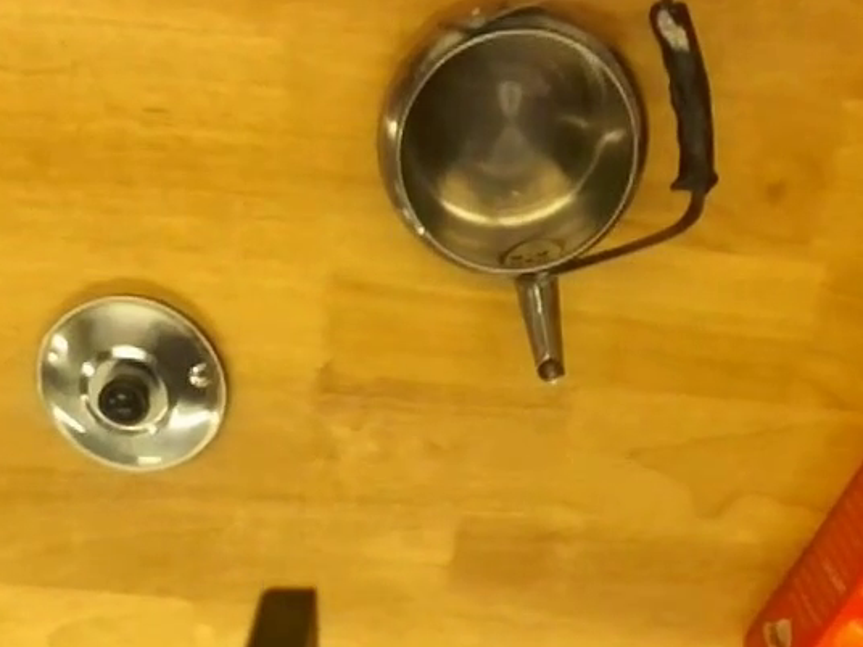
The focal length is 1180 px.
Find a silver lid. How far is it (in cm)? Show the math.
Pixel: (129, 361)
Edges: (39, 383), (224, 383)
Span in the image = 224 − 39 = 185 px
Physical span ≈ 9.3 cm
Distance from the camera = focal length × physical span ÷ span in the image = 1180 × 9.3 ÷ 185 = 59.3 cm
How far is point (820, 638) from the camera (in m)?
0.605
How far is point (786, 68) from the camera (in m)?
0.527
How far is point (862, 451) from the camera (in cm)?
61.8
